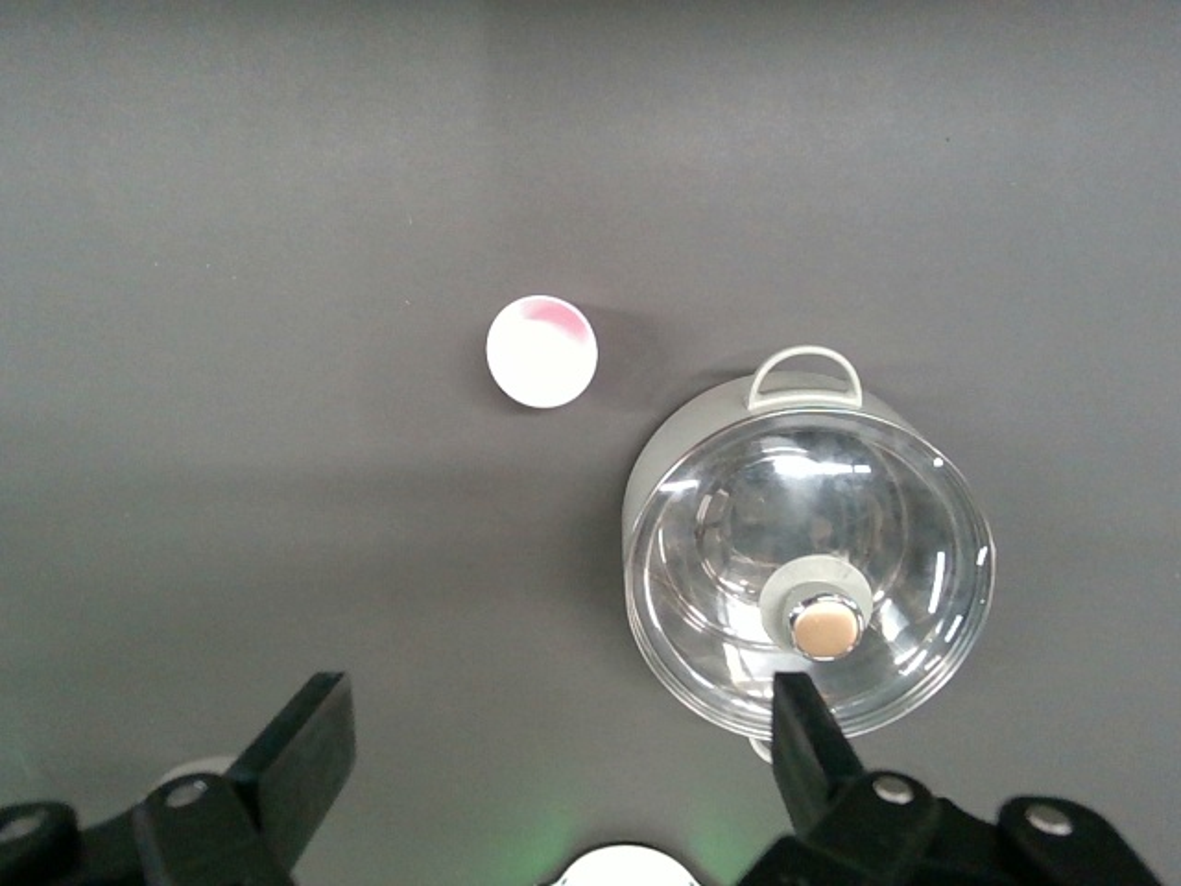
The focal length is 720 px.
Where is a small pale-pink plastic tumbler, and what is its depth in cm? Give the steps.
Location: (539, 349)
Endpoints: (486, 352), (598, 352)
Apparent span = 598 - 486 = 112 px
Real span ≈ 8.4 cm
Distance = focal length * real span / apparent span = 720 * 8.4 / 112 = 54.0 cm
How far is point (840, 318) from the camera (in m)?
0.546
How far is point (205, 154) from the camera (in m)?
0.539
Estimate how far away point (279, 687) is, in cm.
65.7
